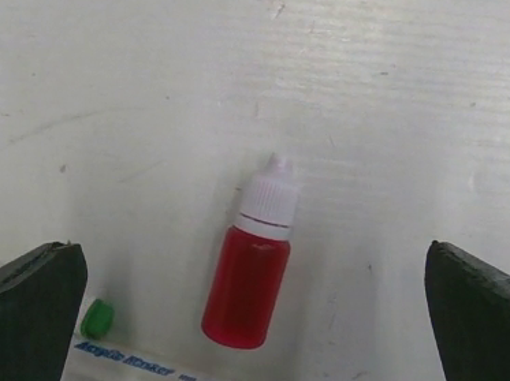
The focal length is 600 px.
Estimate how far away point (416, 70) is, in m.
0.177
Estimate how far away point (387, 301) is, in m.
0.183
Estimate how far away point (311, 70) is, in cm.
18.0
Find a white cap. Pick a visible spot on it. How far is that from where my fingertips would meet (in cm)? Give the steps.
Where the fingertips would meet: pixel (250, 258), depth ~ 14.9 cm
White cap: pixel (271, 191), depth ~ 18.0 cm
Forward = object depth - fingertip depth = 18.0 - 14.9 = 3.1 cm
Right of the fingertips ~ 0.6 cm
Down from the fingertips ~ -1.6 cm
Distance = sqrt(forward**2 + right**2 + down**2) = sqrt(3.1**2 + 0.6**2 + (-1.6)**2) = 3.5 cm
